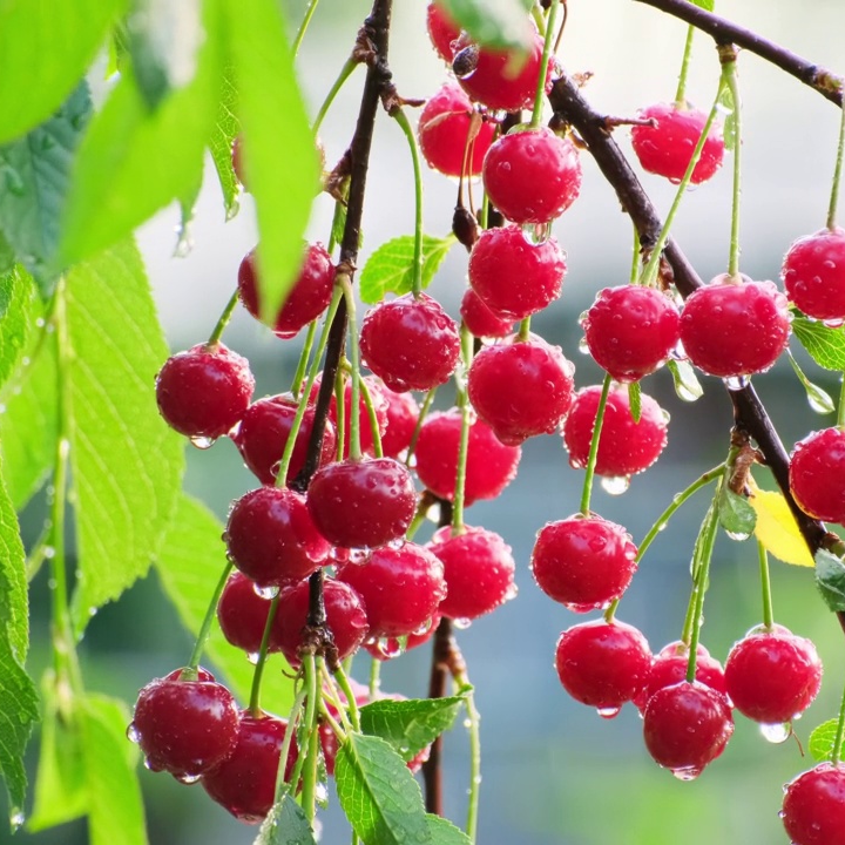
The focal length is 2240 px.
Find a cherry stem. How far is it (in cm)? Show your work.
Position in the image: (594, 447)
Opposite edges: (582, 514), (608, 376)
Size in the image = sqrt((608 - 582)^2 + (514 - 376)^2) = 140 px
Real size: about 2.5 cm
Distance from the camera = focal length * real size / size in the image = 2240 * 2.5 / 140 = 40.0 cm
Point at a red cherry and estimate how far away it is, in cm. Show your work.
Position in the image: (184, 723)
Opposite edges: (130, 737), (237, 711)
Size in the image = sqrt((237 - 130)^2 + (737 - 711)^2) = 110 px
Real size: about 1.8 cm
Distance from the camera = focal length * real size / size in the image = 2240 * 1.8 / 110 = 36.7 cm
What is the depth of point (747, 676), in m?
0.40
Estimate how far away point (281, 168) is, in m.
0.23
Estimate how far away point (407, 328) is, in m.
0.38
